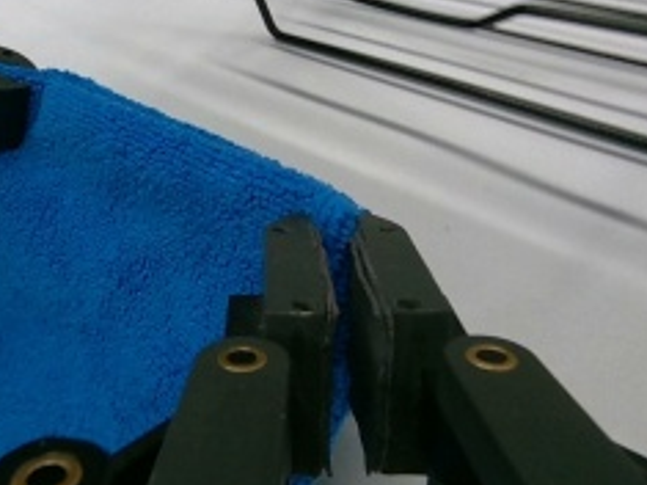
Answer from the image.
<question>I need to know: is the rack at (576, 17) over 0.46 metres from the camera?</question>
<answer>No.</answer>
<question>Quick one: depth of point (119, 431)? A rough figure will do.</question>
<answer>0.14 metres.</answer>
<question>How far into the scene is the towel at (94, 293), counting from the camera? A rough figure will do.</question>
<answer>0.16 metres.</answer>
